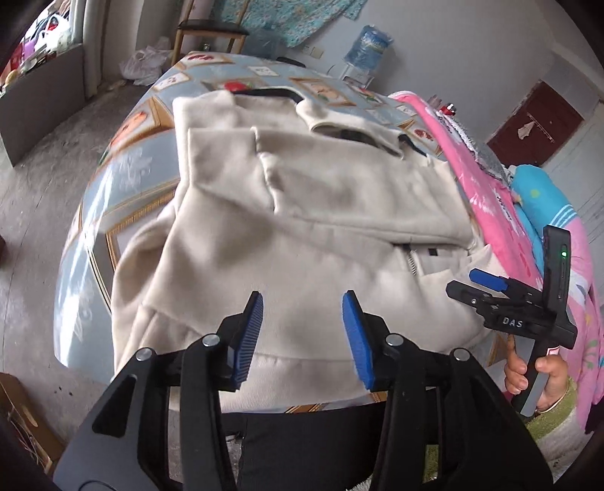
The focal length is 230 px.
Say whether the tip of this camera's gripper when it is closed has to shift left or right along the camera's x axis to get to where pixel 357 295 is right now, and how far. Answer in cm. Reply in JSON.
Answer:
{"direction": "right", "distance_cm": 4.4}

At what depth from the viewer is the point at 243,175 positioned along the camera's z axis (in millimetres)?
189

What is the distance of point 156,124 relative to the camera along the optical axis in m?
0.210

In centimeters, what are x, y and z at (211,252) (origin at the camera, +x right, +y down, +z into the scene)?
(-6.0, 0.8, 14.3)

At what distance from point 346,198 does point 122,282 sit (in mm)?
219

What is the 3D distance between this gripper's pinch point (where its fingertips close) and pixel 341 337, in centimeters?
4.5

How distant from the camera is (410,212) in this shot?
0.917 ft

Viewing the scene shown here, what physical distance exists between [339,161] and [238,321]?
0.239 metres

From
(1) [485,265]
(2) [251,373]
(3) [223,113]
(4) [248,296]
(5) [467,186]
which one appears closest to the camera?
(2) [251,373]

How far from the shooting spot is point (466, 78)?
1.560 metres

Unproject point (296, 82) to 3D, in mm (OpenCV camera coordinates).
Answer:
(-16, -344, 420)

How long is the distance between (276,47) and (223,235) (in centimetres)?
193.5

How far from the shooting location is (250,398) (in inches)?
4.30

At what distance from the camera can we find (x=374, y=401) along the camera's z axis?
0.545 ft

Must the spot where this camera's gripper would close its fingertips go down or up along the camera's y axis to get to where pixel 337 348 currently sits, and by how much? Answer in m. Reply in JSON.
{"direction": "down", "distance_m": 0.037}

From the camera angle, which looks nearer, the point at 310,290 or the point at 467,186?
the point at 310,290

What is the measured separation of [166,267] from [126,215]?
7.7 centimetres

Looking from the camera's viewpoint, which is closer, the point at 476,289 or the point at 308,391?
the point at 308,391

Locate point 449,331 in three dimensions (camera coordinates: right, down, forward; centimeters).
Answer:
(14.2, 8.8, 18.1)

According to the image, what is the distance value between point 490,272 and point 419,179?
0.198 meters

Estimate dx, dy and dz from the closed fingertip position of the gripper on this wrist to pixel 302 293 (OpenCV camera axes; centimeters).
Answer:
(0.0, 0.3, 3.2)

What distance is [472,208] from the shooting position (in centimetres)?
45.6

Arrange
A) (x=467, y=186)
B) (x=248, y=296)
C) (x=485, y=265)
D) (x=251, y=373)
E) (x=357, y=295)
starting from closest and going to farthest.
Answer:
(x=251, y=373) → (x=248, y=296) → (x=357, y=295) → (x=485, y=265) → (x=467, y=186)

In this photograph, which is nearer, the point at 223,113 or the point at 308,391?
the point at 308,391

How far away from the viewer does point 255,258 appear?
15.5 centimetres

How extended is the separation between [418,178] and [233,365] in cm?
37.5

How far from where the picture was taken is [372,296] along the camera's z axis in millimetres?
184
